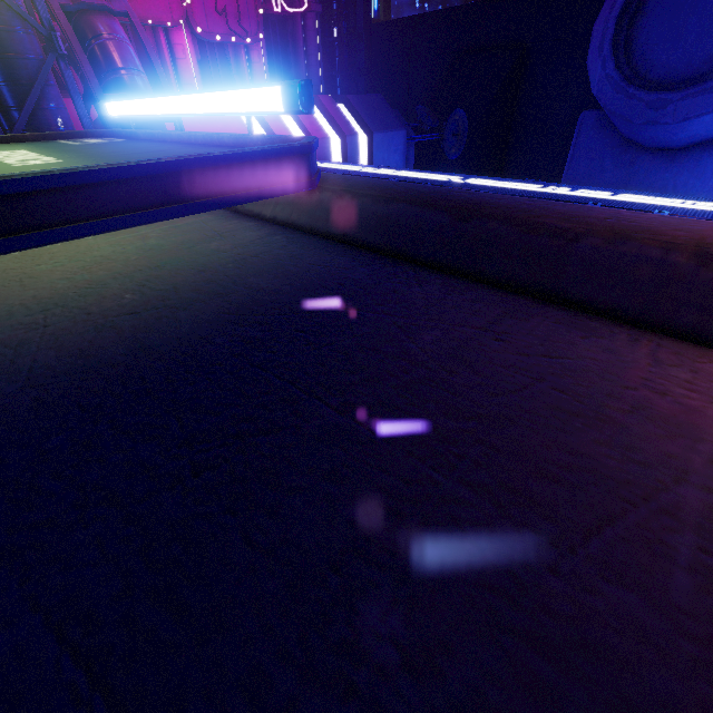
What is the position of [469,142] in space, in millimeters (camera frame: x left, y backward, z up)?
(-12737, -40156, 24156)

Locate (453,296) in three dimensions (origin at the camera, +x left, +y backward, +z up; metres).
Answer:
(-0.66, -2.40, 0.40)

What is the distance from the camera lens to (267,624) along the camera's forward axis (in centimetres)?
91

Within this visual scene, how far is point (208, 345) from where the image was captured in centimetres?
199

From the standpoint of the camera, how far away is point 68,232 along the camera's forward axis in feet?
7.70

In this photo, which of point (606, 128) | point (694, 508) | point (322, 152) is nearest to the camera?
point (694, 508)

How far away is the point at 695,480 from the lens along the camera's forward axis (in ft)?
3.97

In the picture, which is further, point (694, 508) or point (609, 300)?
point (609, 300)

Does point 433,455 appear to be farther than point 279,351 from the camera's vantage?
No

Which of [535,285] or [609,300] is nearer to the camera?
[609,300]

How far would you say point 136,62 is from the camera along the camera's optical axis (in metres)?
10.6

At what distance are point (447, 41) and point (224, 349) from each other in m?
61.8

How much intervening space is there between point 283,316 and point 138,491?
1269 mm

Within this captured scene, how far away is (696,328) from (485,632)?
77.1 inches

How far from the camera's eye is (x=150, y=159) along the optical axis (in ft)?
8.30

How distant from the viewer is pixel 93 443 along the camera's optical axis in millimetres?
1427

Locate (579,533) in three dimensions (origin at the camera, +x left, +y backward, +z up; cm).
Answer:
(-67, -108, -53)

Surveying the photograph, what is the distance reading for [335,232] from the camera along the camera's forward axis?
3479 mm

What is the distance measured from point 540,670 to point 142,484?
1295 millimetres

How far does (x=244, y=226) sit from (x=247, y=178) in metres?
0.93

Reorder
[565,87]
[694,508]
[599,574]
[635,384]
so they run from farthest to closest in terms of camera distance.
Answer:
[565,87], [635,384], [694,508], [599,574]

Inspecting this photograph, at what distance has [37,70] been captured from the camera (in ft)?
28.6

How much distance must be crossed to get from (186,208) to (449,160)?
42.8 meters
